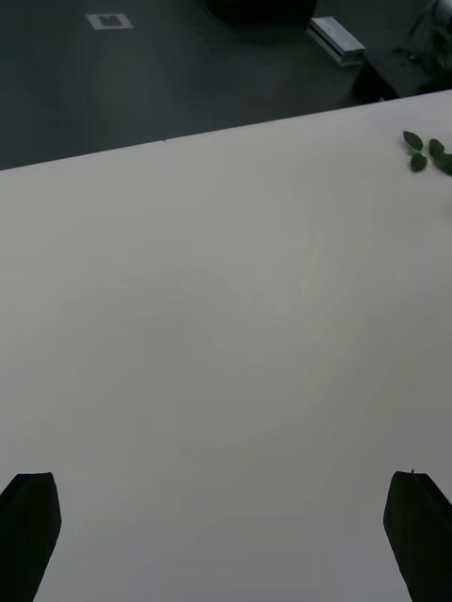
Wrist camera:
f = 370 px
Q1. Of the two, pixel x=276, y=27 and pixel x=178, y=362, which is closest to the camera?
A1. pixel x=178, y=362

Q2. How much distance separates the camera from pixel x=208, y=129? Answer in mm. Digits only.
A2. 1760

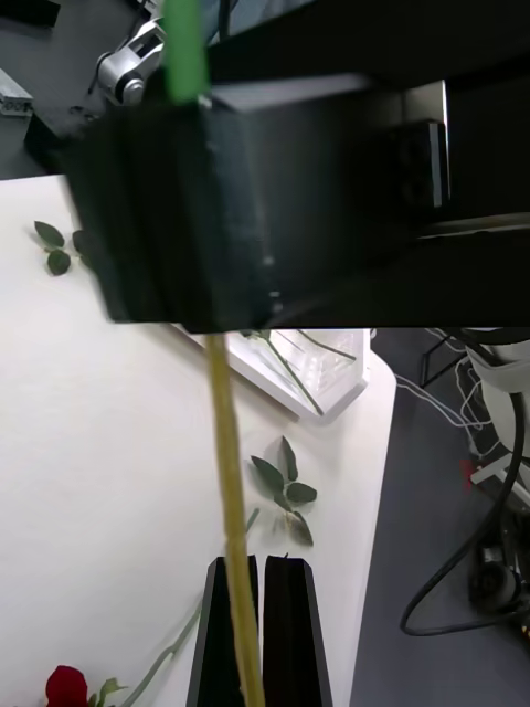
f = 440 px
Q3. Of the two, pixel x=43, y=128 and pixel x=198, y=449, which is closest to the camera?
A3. pixel x=198, y=449

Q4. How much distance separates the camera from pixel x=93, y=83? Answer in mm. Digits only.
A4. 3008

